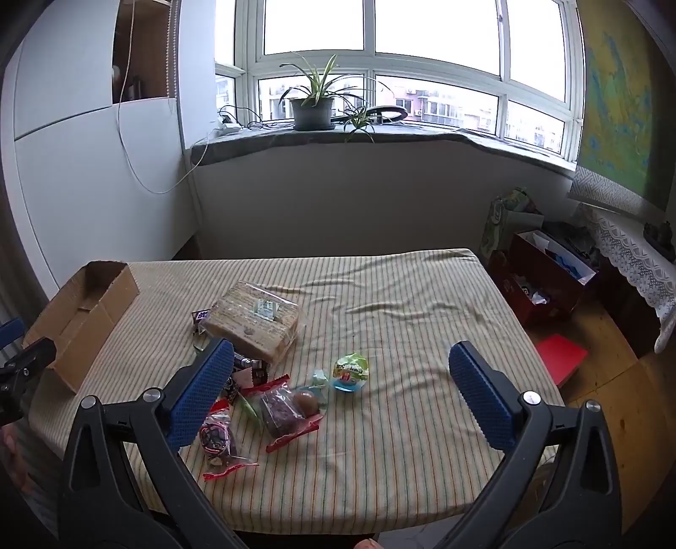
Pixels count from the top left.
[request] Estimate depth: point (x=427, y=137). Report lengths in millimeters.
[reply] approximately 709 mm
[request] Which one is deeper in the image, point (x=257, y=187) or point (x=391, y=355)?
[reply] point (x=257, y=187)
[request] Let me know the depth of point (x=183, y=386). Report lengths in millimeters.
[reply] approximately 69 mm
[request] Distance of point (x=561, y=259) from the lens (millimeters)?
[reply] approximately 611 mm
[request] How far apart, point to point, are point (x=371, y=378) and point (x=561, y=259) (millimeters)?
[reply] approximately 775 mm
